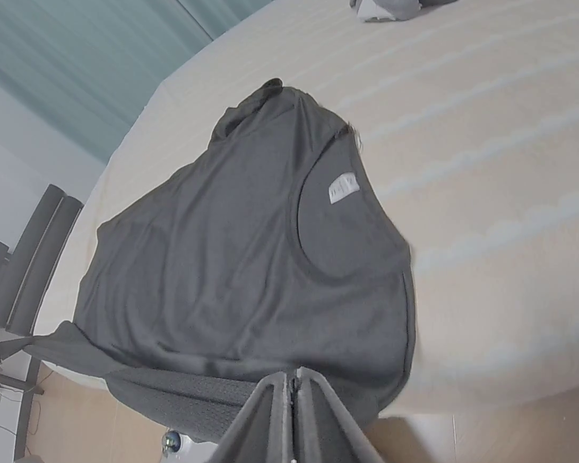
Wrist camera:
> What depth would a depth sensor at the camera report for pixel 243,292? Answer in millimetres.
Estimated at 255 millimetres.
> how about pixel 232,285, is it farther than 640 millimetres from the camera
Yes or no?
no
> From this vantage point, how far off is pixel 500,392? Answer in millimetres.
Depth: 124 millimetres.
